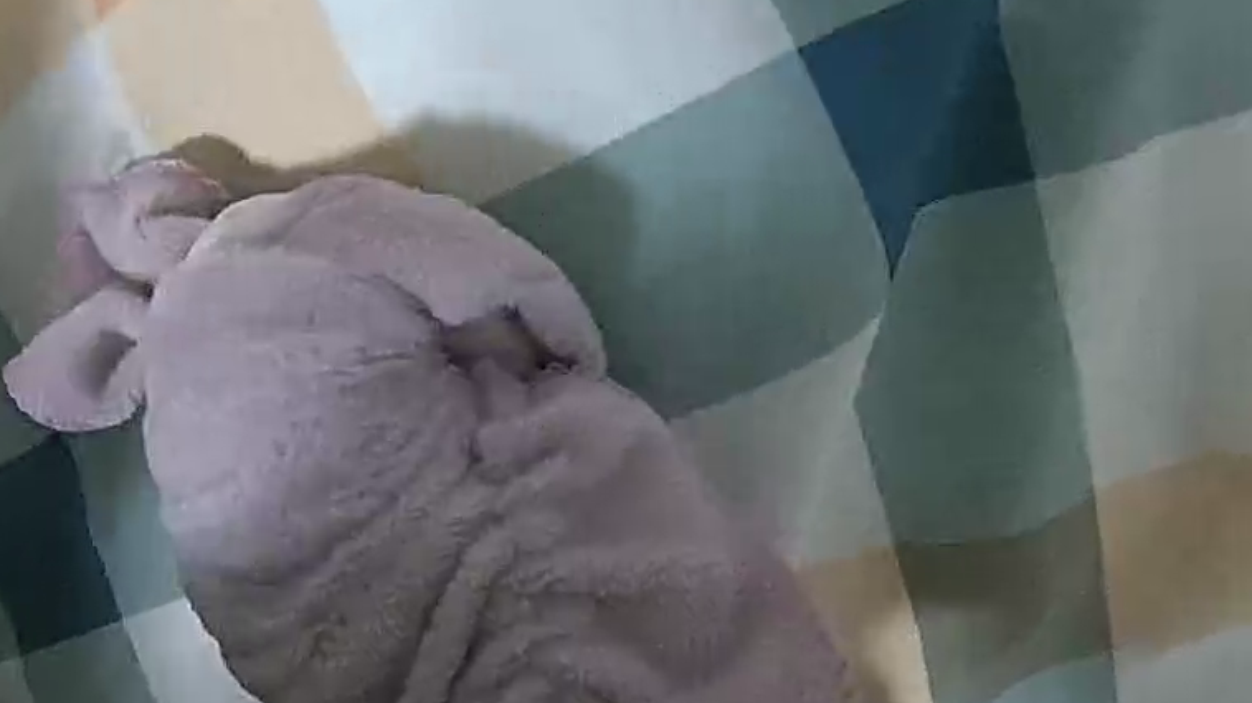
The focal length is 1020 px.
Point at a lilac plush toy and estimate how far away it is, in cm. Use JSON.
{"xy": [469, 568], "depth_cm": 9.1}
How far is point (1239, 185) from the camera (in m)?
0.09
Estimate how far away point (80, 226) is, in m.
0.12
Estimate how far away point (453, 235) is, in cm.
9.7
